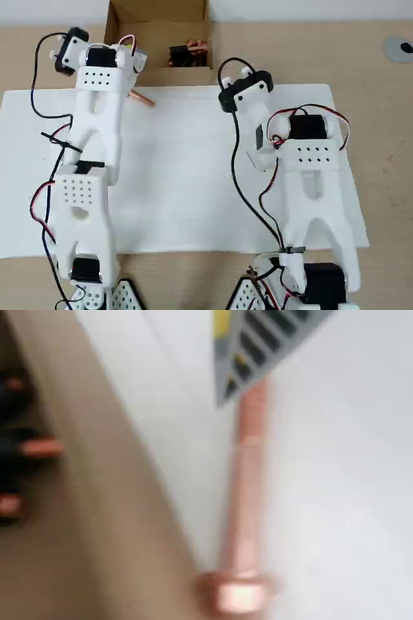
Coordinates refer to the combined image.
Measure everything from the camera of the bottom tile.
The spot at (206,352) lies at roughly 7.5 in from the camera.
